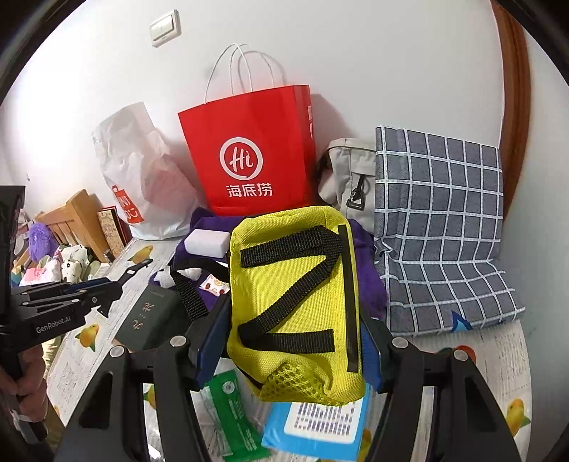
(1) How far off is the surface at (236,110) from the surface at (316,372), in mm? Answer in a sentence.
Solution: The segment joining the surface at (316,372) and the surface at (236,110) has a length of 374 millimeters.
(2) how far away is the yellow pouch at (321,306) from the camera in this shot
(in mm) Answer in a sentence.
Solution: As far as I can tell, the yellow pouch at (321,306) is 95 millimeters from the camera.
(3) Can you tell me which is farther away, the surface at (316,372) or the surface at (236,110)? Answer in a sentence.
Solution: Looking at the surface at (316,372) and the surface at (236,110), the one further back is the surface at (236,110).
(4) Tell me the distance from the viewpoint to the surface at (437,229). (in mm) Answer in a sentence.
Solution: From the viewpoint of this photo, the surface at (437,229) is 292 millimeters away.
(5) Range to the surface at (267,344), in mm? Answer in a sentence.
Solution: The surface at (267,344) is at a depth of 92 millimeters.
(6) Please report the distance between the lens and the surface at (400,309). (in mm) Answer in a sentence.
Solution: Looking through the camera, the surface at (400,309) is about 245 millimeters away.
